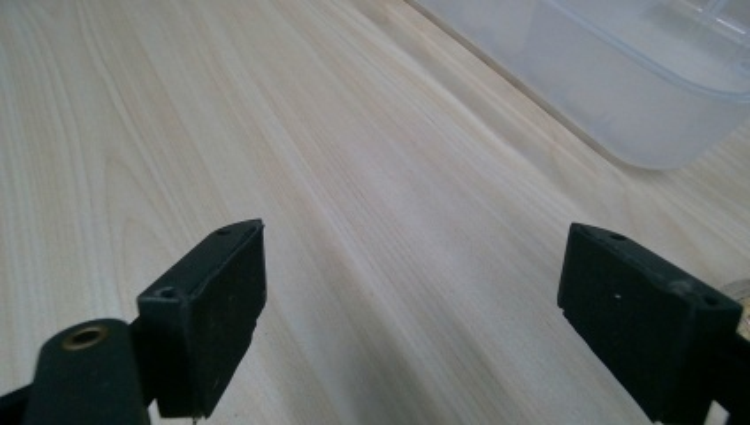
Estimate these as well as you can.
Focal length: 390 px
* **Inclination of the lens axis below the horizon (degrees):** 59
